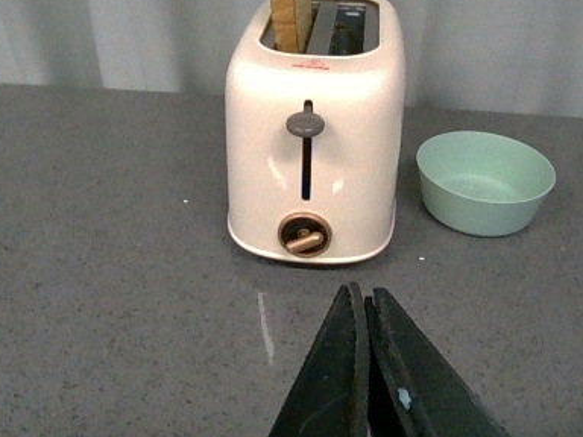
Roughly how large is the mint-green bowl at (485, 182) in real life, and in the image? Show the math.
Actual size ≈ 11.4 cm
Edges: (421, 184), (553, 184)
Size in pixels = 553 − 421 = 132 px
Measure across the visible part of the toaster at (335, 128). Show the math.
Actual size ≈ 12.1 cm
Edges: (226, 128), (401, 128)
Size in pixels = 401 − 226 = 175 px
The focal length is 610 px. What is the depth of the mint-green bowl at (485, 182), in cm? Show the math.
Distance = focal length × actual size ÷ size in pixels = 610 × 11.4 ÷ 132 = 52.7 cm
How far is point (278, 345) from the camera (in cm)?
40.9
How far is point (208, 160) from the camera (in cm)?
61.8
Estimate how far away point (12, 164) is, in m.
0.604
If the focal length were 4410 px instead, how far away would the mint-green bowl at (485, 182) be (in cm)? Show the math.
Distance = focal length × actual size ÷ size in pixels = 4410 × 11.4 ÷ 132 = 380.9 cm
